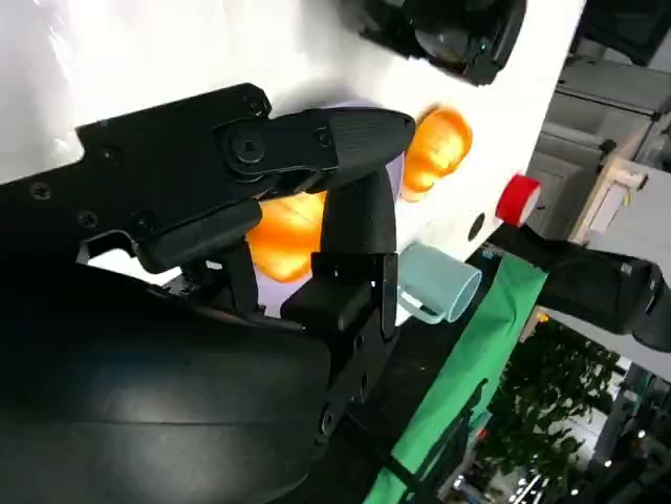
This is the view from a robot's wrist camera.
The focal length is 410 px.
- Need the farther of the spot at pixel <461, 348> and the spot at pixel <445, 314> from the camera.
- The spot at pixel <461, 348>.
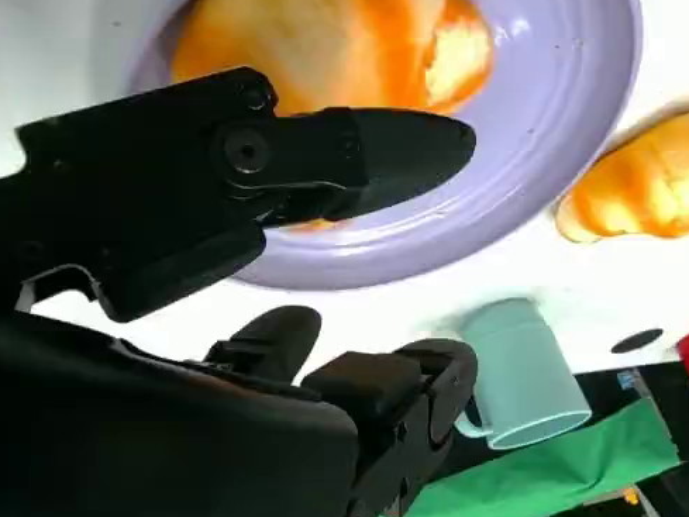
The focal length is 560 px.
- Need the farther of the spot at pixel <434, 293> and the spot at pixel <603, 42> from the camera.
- The spot at pixel <434, 293>.
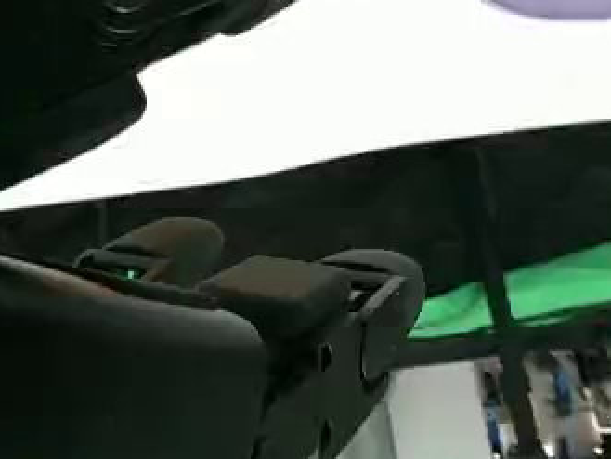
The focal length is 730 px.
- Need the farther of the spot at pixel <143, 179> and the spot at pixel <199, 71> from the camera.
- The spot at pixel <143, 179>.
